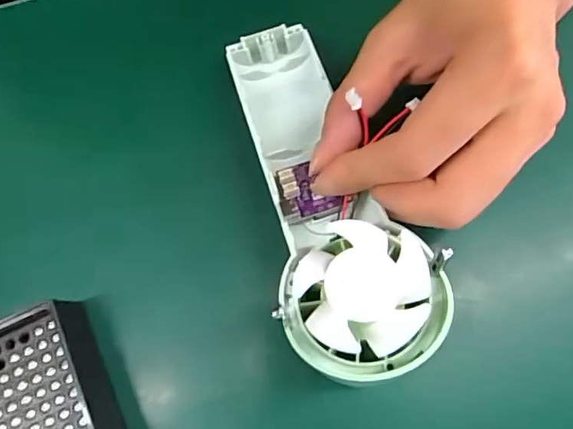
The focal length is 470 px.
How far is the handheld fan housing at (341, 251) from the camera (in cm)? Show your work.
Edge pixels: (298, 24), (366, 386)
True size ≈ 16.1 cm
Size in the image = √((366 - 298)² + (386 - 24)²) = 368 px
Depth = focal length · true size / size in the image = 470 · 16.1 / 368 = 20.6 cm
